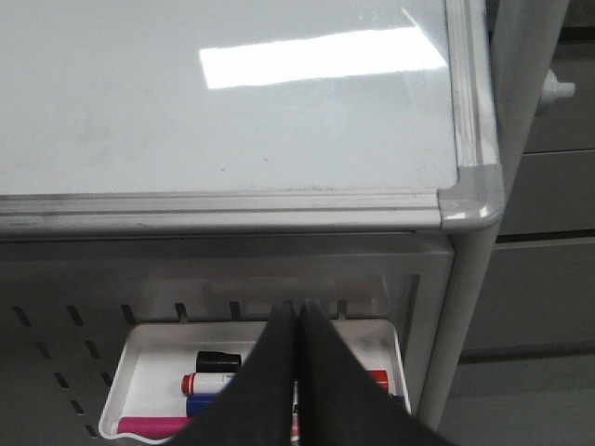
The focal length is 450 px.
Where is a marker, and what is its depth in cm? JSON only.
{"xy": [195, 383], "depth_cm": 32.4}
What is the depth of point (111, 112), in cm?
23.7
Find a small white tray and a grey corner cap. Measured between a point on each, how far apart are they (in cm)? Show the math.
Small white tray: pixel (158, 357), depth ≈ 34.4 cm
Grey corner cap: pixel (471, 204), depth ≈ 22.4 cm
Offset in the image plane ≈ 22.1 cm
Depth offset = 34.4 − 22.4 = 12.0 cm
Distance = √(offset in the image plane² + depth offset²) = √(22.1² + 12.0²) = 25.1 cm
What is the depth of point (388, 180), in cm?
22.9
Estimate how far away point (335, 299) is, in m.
0.339
